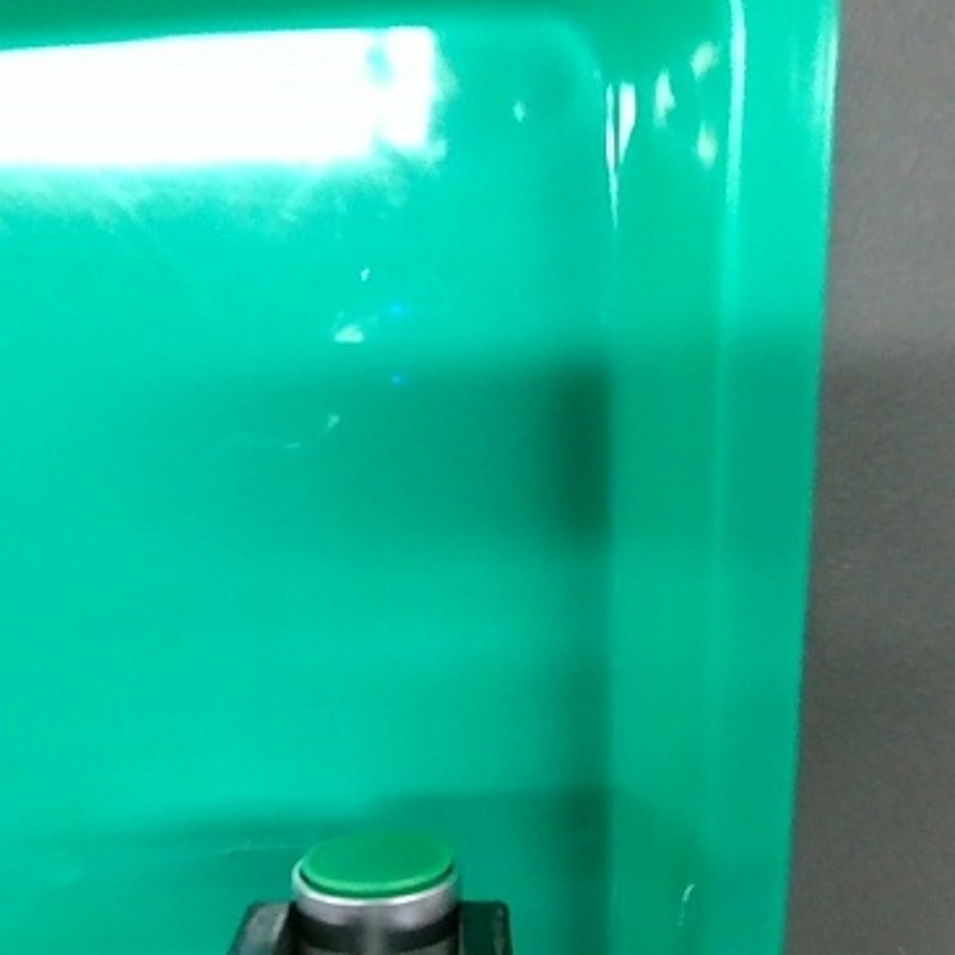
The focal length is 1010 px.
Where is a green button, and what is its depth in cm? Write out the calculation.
Location: (373, 862)
Opposite edges: (300, 866), (454, 866)
Size in pixels = 454 - 300 = 154 px
Physical size ≈ 2.3 cm
Distance = focal length * physical size / size in pixels = 1010 * 2.3 / 154 = 15.1 cm
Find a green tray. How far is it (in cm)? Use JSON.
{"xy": [193, 433], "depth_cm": 16.8}
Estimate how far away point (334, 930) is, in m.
0.144
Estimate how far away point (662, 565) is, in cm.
16.1
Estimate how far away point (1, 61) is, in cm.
15.0
